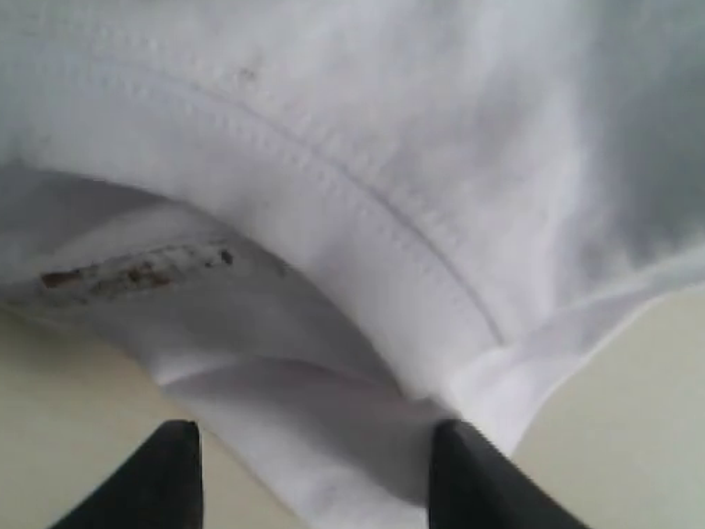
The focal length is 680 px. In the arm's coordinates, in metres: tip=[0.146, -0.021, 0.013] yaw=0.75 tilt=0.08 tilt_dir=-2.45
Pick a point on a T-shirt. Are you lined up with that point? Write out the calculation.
T-shirt: pixel (343, 461)
Spot straight below the gripper: (327, 415)
Error right in the image ~ 0.004 m
Error up in the image ~ -0.012 m
Image right, in the arm's axes = (cos(yaw), sin(yaw)) = (cos(0.75), sin(0.75)) = (0.732, 0.682)
Image up, in the arm's axes = (-sin(yaw), cos(yaw)) = (-0.682, 0.732)
Move = error right * image right + error up * image up = 0.004 * (0.732, 0.682) + (-0.012) * (-0.682, 0.732) = (0.011, -0.006) m
New position = tip + move = (0.146, -0.021) + (0.011, -0.006) = (0.157, -0.027) m
Distance to move = sqrt(0.011**2 + (-0.006)**2) = 0.013 m
Lined up (within 0.02 m)? 0.013 < 0.02, so yes
